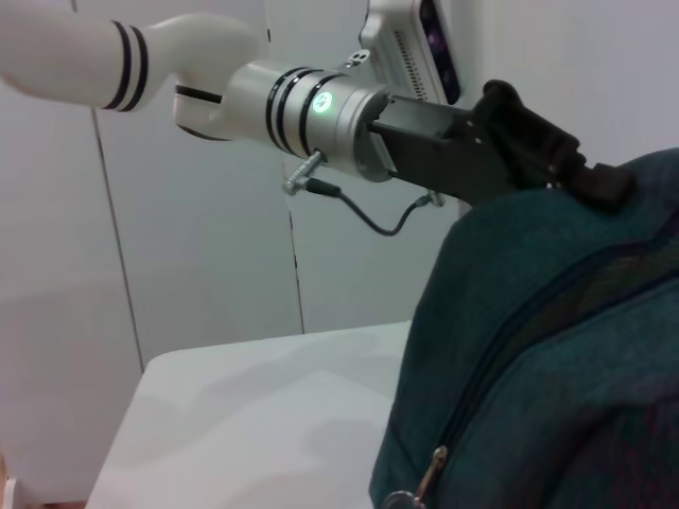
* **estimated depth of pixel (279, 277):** 1.61 meters
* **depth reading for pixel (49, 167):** 1.49 meters
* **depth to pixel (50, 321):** 1.59 meters
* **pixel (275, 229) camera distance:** 1.57 meters
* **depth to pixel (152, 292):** 1.59 meters
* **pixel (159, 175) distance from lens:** 1.52 meters
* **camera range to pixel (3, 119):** 1.45 meters
